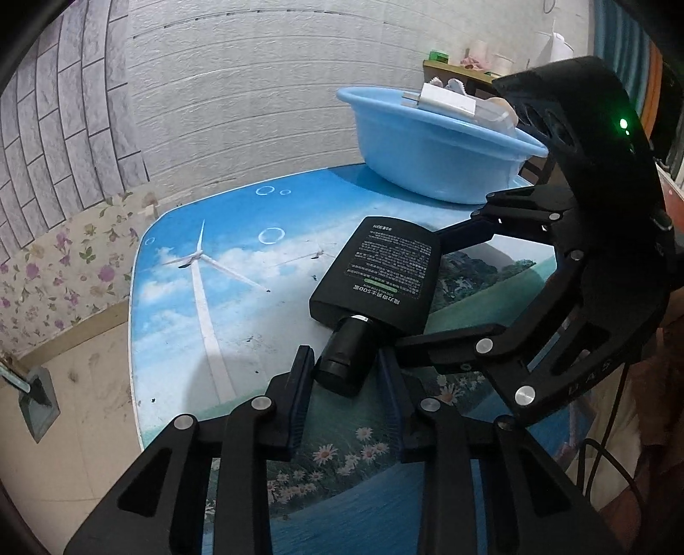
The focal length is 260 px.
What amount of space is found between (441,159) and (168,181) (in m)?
0.67

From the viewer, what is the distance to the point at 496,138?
0.485 ft

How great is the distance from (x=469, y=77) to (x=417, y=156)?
841 millimetres

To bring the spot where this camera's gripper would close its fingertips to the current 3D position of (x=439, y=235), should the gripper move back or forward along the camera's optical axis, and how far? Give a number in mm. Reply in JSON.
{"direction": "forward", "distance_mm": 36}

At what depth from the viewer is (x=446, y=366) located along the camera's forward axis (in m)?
0.10

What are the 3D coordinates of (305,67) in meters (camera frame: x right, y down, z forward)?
(-0.101, -0.566, 0.500)

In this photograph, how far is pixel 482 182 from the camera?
0.20 metres

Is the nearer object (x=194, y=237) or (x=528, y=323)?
(x=528, y=323)

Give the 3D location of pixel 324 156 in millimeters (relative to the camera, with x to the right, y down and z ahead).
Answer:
(-60, -396, 740)

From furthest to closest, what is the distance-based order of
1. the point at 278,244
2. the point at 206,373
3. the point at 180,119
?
the point at 180,119 → the point at 278,244 → the point at 206,373

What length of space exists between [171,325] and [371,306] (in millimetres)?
121

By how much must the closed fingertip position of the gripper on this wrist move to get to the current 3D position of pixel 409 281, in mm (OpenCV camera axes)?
(34, -37, 3)

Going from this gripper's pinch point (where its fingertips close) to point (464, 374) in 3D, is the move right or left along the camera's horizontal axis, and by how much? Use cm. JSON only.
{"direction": "right", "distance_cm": 6.5}

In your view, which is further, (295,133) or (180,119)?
(295,133)

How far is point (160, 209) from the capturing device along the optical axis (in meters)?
0.58

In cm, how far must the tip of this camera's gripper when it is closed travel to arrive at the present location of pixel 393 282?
4.4

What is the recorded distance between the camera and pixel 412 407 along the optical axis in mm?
72

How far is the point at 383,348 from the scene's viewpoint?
0.365 ft

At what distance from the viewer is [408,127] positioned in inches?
7.21

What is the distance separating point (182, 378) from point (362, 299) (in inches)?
4.10

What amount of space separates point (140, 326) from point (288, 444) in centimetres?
13.9

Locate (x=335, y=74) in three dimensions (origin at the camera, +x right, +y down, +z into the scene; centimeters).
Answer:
(-2.3, -58.0, 55.0)

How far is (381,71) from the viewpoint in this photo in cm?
59.2

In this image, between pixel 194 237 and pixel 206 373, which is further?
pixel 194 237

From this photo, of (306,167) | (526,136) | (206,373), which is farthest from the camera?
(306,167)

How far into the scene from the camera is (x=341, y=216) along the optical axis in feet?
0.72

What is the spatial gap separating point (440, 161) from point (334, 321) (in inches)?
6.58
